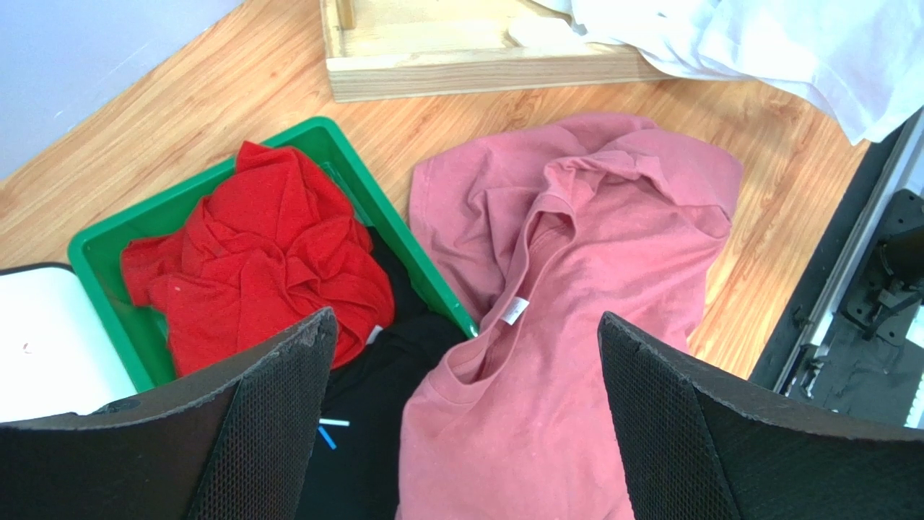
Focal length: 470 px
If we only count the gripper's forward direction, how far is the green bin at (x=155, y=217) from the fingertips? About 210 mm along the axis.
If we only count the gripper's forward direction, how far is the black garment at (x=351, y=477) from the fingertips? About 26 mm along the axis.
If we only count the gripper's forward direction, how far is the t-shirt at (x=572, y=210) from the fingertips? About 233 mm along the axis.
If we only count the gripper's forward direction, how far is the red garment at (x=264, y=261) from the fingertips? About 172 mm along the axis.
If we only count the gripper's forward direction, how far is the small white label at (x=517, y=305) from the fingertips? About 150 mm along the axis.
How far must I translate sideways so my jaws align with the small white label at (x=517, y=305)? 42 mm to the right or so.
